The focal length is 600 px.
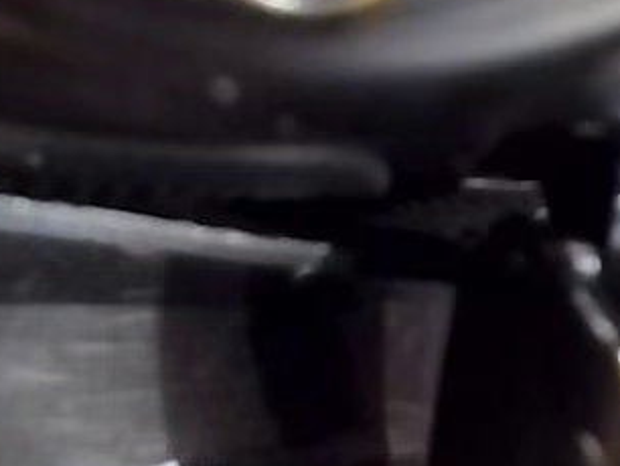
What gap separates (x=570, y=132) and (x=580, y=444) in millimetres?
29

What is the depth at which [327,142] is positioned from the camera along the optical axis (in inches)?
2.53

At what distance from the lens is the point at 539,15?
5.8cm

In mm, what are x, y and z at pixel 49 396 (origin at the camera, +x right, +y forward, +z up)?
(-38, 87, -24)

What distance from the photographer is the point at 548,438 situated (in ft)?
0.16

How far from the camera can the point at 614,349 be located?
42 millimetres

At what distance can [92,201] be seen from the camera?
80 millimetres

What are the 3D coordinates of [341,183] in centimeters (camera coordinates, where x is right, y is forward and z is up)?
(0.4, 7.0, 0.5)

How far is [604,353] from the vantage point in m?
0.04

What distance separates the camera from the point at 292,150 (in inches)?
2.53

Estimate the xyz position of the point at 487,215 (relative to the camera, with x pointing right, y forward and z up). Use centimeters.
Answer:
(2.1, 7.1, 0.2)

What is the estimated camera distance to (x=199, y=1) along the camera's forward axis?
5.4cm

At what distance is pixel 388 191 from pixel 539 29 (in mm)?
23

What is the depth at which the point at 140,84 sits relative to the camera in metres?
0.06
